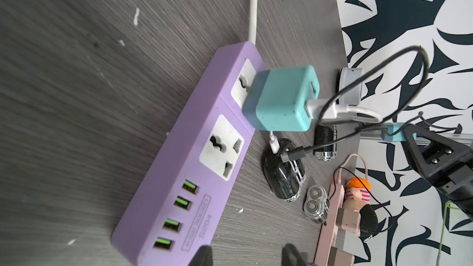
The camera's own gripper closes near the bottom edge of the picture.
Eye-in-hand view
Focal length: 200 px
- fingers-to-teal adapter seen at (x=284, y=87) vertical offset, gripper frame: Up 6 cm.
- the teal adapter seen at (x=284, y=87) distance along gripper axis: 7 cm.
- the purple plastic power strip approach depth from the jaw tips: 3 cm.
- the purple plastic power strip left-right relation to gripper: Left.
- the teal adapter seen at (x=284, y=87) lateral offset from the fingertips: Right 3 cm.
